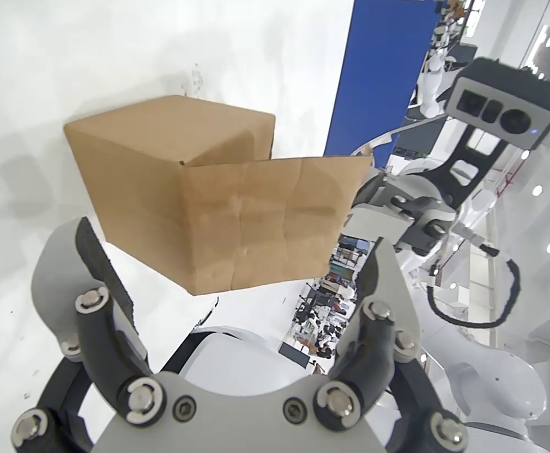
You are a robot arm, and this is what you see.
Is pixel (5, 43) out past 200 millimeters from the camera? no
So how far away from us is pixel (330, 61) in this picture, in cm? It's about 43.2 centimeters away.
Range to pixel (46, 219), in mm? I'd say 121 millimeters.
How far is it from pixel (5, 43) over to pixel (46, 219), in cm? roughly 8.2 centimeters
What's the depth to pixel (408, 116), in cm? Maybe 225.5 centimeters.
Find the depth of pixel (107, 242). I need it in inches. It's 6.4 inches away.
